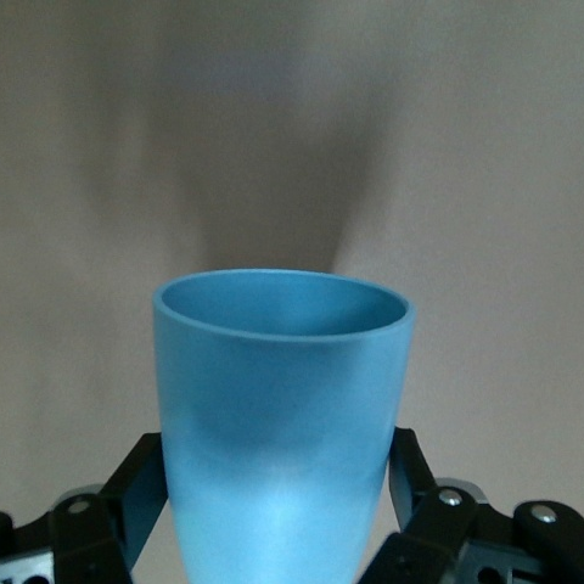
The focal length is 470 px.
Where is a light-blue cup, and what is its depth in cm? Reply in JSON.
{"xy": [281, 364], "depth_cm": 11.6}
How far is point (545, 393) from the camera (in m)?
0.262
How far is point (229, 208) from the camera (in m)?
0.231
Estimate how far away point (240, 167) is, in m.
0.226
